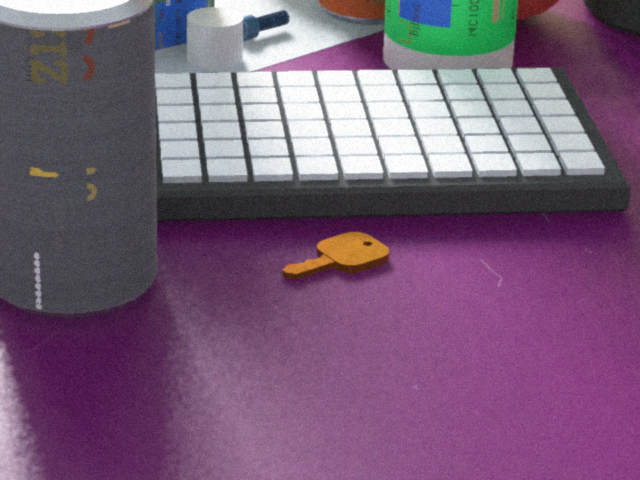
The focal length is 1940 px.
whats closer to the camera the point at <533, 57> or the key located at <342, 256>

The key located at <342, 256>

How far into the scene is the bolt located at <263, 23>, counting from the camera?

About 98.7 centimetres

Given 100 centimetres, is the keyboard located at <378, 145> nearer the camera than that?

Yep

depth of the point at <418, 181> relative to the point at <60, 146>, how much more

About 11.8 centimetres

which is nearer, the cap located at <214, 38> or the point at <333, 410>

The point at <333, 410>

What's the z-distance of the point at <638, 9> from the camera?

About 99.8 centimetres

